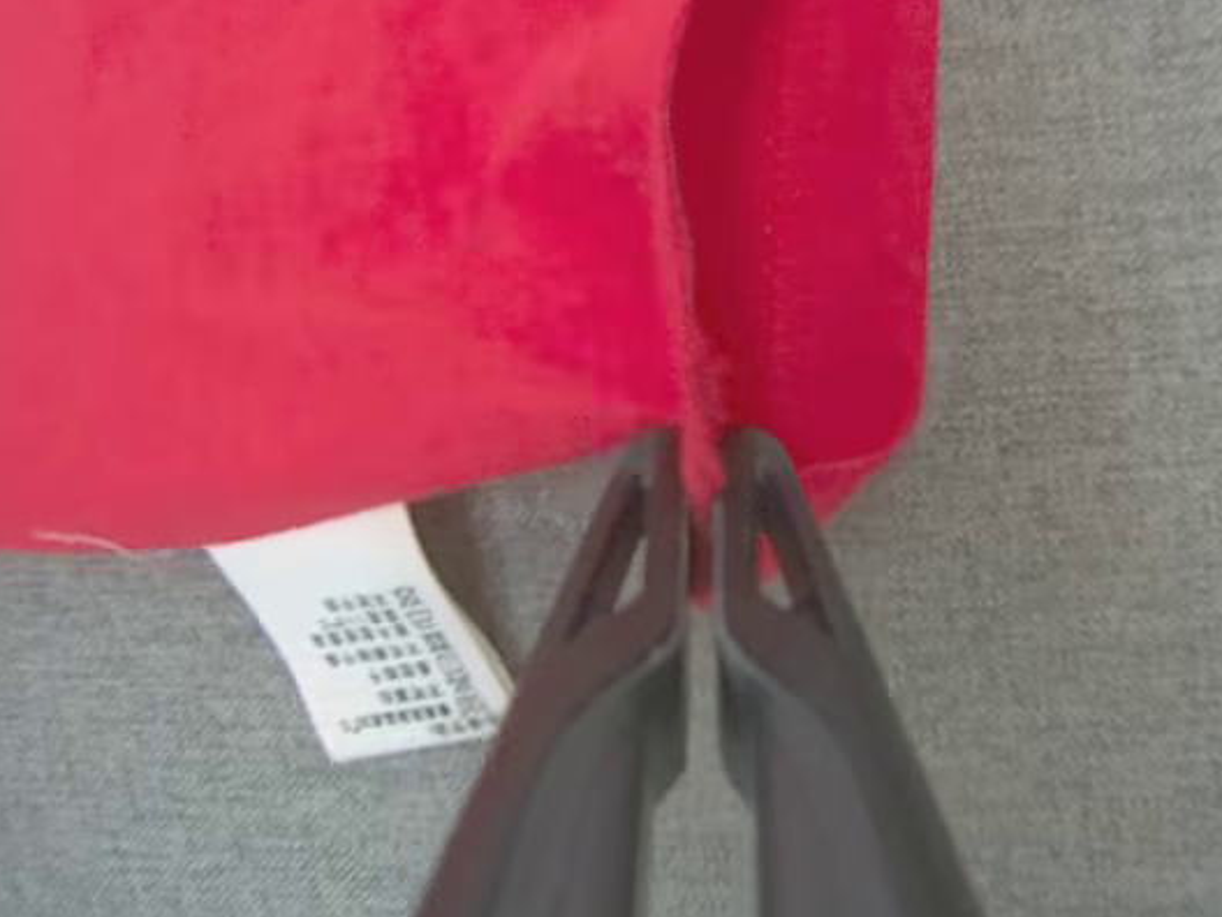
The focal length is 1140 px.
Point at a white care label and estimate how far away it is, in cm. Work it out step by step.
Position in the image: (396, 672)
Edges: (306, 527), (435, 744)
Apparent span = √((435 - 306)² + (744 - 527)²) = 252 px
Actual span ≈ 2.8 cm
Distance from the camera = focal length × actual span / apparent span = 1140 × 2.8 / 252 = 12.7 cm
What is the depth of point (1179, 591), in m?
0.116
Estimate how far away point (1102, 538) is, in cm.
11.7
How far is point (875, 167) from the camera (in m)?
0.120
